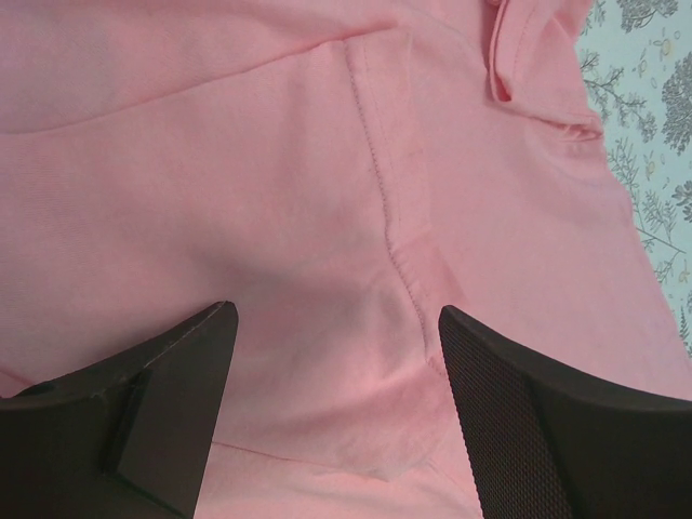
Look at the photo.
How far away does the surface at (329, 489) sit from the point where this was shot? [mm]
About 188mm from the camera.
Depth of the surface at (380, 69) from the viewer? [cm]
Close to 16.2cm.
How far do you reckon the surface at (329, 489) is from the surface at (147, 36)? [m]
It's about 0.187m.
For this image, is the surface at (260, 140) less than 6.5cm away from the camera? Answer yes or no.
No
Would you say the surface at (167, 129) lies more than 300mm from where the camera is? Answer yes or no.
No
